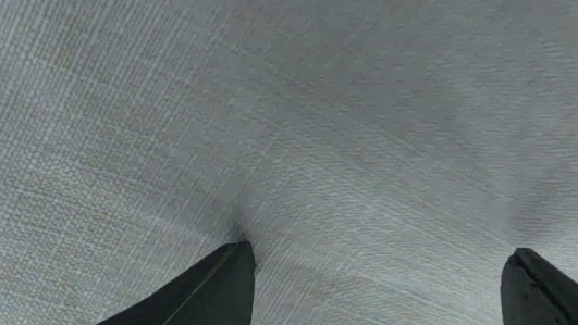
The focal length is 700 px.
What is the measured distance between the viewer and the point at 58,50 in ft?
0.48

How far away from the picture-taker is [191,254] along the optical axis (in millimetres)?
175

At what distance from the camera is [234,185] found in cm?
16.1

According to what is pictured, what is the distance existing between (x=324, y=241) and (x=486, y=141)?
4.6cm

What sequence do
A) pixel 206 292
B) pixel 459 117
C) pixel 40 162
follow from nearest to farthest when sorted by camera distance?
pixel 206 292 → pixel 459 117 → pixel 40 162

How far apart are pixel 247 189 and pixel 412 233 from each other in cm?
3.9

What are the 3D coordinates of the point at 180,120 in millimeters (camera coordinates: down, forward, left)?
(-9, 152, 22)

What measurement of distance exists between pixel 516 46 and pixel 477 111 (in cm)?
1.6

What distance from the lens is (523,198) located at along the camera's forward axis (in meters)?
0.15

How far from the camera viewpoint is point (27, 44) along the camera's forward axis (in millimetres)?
146

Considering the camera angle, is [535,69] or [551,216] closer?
[535,69]

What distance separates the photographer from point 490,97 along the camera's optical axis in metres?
0.14

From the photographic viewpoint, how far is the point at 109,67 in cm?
14.7

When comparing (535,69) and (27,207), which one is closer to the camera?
(535,69)

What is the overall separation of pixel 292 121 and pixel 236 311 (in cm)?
4.0

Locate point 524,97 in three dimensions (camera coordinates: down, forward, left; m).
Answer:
(-0.013, 0.137, -0.047)

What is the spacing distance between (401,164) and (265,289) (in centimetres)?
5.3

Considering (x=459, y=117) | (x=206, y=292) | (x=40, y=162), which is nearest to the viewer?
(x=206, y=292)

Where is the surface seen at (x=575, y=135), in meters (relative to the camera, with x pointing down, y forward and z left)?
(-0.006, 0.140, -0.060)

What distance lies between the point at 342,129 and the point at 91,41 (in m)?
0.05

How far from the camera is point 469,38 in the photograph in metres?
0.13

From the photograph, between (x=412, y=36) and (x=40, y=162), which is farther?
(x=40, y=162)

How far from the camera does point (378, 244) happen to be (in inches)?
6.52
